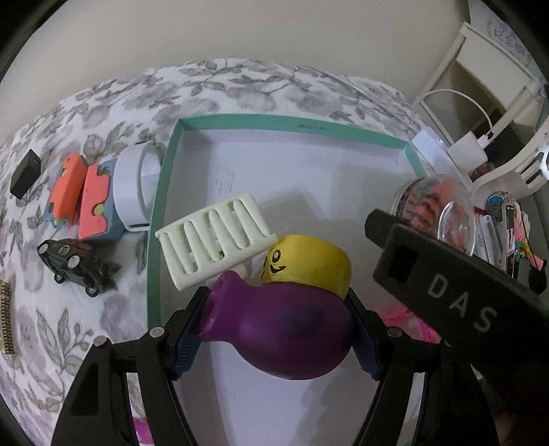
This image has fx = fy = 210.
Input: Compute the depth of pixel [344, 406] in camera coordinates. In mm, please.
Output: 107
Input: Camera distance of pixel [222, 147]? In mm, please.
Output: 166
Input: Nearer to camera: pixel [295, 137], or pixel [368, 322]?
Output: pixel [368, 322]
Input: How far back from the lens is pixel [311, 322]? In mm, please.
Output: 73
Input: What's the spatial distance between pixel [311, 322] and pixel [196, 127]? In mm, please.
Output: 163
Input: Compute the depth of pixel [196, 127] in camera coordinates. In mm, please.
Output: 149
